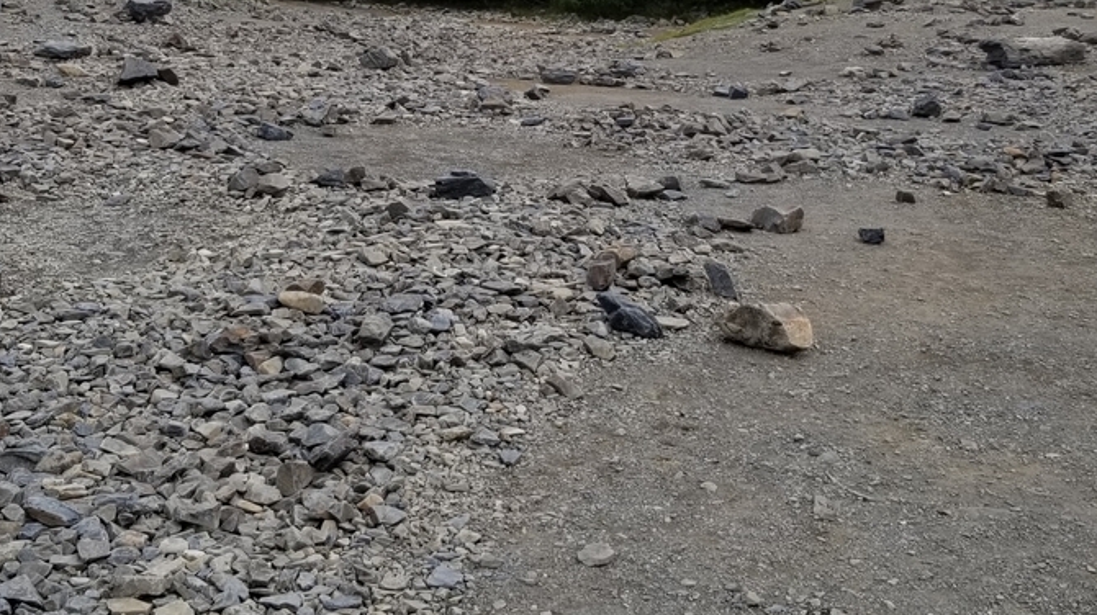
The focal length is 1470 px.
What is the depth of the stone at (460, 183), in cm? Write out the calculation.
Edge pixels: (433, 187), (495, 187)
True span ≈ 35.2 cm
Apparent span = 495 - 433 = 62 px
Distance = focal length * true span / apparent span = 1470 * 35.2 / 62 = 834.6 cm
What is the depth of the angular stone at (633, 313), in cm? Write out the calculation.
Edge pixels: (596, 294), (661, 337)
True span ≈ 33.4 cm
Apparent span = sqrt((661 - 596)^2 + (337 - 294)^2) = 78 px
Distance = focal length * true span / apparent span = 1470 * 33.4 / 78 = 629.5 cm
